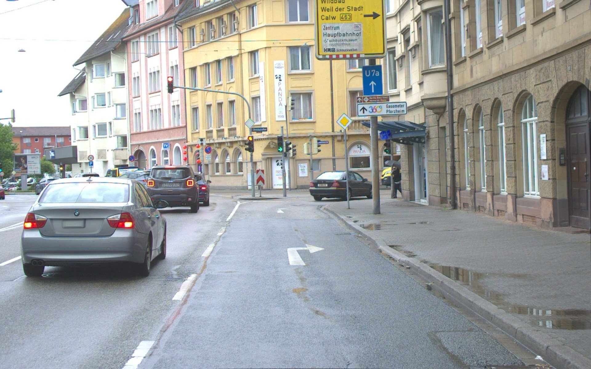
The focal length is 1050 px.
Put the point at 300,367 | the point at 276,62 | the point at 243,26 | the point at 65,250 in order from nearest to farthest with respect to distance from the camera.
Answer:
1. the point at 300,367
2. the point at 65,250
3. the point at 276,62
4. the point at 243,26

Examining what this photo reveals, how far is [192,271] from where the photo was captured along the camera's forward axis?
15488 millimetres

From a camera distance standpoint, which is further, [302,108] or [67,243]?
[302,108]

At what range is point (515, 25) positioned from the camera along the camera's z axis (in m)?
24.5

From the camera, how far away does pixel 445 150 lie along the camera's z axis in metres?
34.9

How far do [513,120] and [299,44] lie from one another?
153ft

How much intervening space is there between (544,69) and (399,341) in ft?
44.8

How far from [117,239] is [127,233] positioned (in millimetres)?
180

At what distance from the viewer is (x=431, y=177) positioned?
1587 inches

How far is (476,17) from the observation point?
94.9ft

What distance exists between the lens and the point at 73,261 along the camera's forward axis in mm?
13694

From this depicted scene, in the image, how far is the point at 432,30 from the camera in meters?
33.3

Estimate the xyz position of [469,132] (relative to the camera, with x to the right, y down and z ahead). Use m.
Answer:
(5.15, -1.42, 30.82)

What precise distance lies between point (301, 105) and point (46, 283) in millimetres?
53029

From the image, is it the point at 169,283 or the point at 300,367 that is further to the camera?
the point at 169,283

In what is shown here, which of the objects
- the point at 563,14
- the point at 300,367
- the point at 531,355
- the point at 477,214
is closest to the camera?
the point at 300,367

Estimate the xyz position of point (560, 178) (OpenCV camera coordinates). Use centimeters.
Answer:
(529, -4, 2096)

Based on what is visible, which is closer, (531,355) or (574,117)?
(531,355)

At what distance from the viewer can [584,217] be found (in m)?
20.6

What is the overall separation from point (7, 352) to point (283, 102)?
6359 cm

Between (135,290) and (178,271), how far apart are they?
221 cm

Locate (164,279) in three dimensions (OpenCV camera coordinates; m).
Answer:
(-1.78, 1.35, 14.50)

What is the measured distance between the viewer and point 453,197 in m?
34.3
